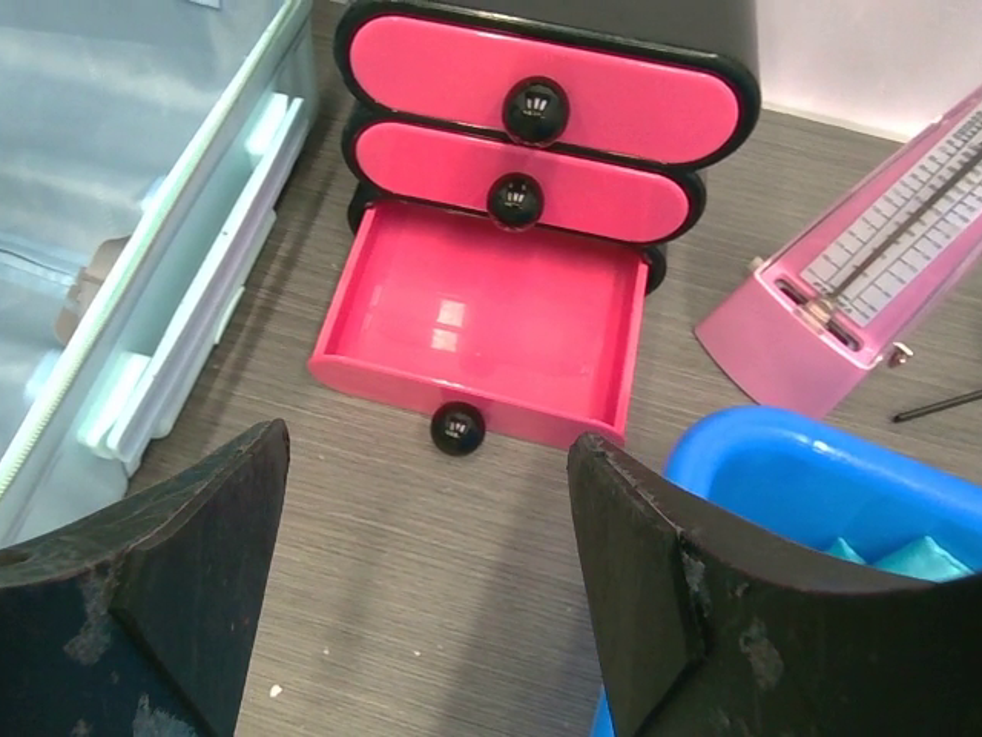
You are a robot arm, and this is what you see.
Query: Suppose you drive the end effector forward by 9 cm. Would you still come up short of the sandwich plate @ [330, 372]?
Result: The camera can't see the sandwich plate from here.
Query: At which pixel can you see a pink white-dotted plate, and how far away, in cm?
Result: The camera can't see the pink white-dotted plate from here.
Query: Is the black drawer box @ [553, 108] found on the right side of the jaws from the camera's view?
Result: Yes
